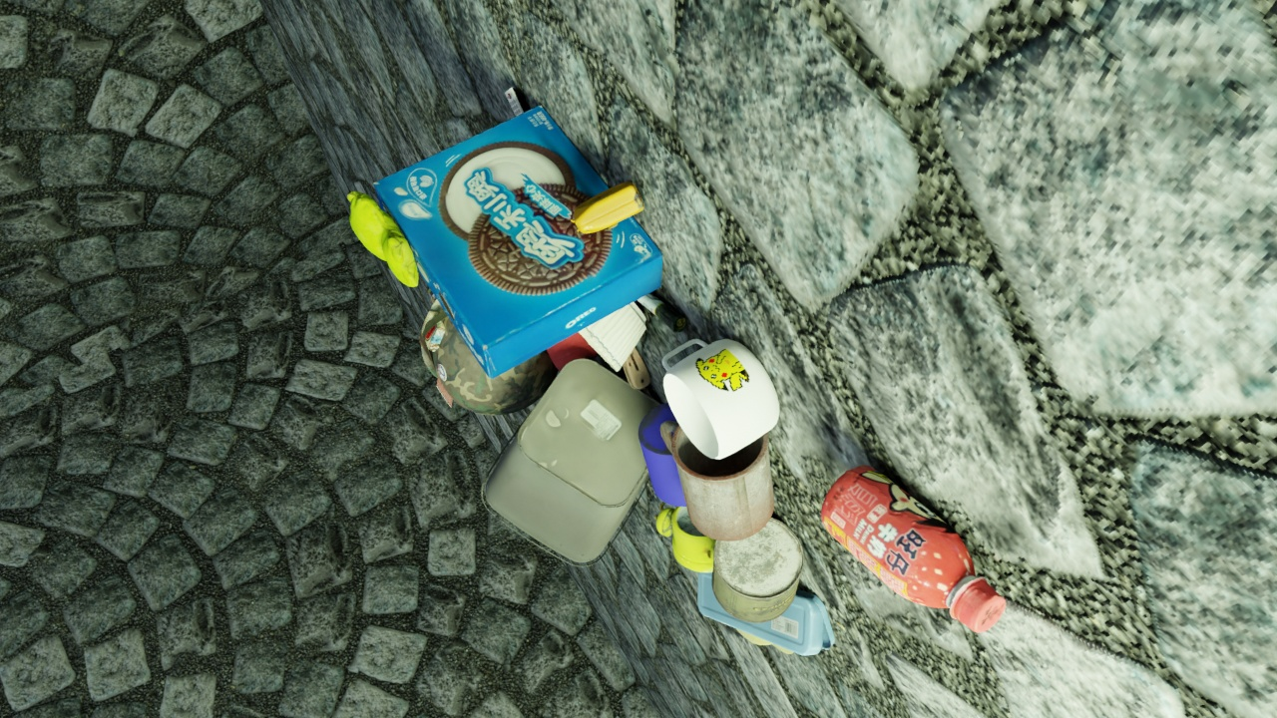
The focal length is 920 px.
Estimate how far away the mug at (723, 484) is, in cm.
88.5
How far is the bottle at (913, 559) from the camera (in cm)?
64.0
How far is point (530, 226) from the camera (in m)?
0.873
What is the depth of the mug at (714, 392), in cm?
81.6
